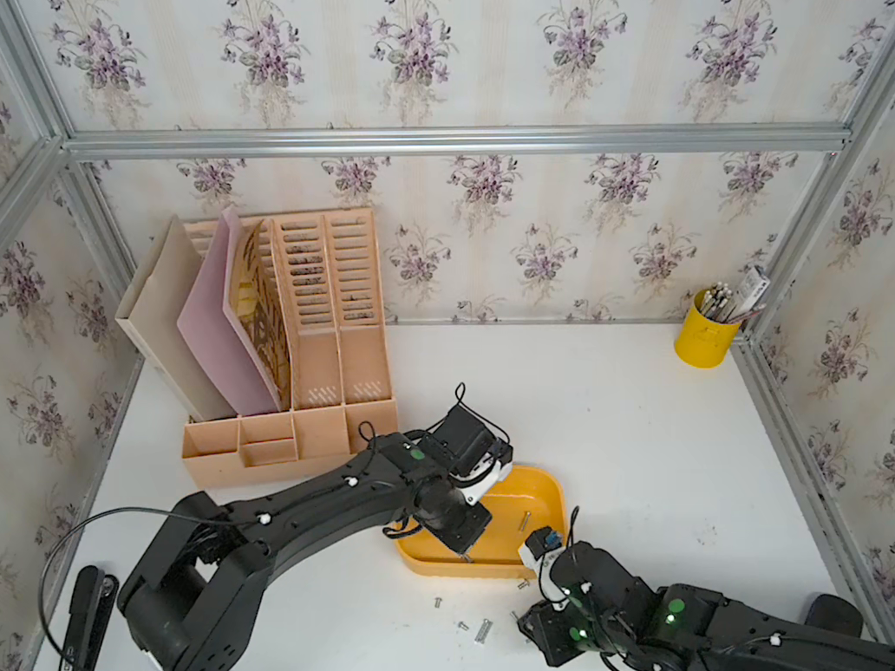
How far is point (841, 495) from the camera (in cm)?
103.7
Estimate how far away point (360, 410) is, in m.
0.990
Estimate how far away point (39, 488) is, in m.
0.954
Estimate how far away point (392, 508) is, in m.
0.605
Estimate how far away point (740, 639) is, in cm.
55.2
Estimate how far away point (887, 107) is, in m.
0.921
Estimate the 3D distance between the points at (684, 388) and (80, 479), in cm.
105.8
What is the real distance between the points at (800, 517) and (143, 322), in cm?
99.6
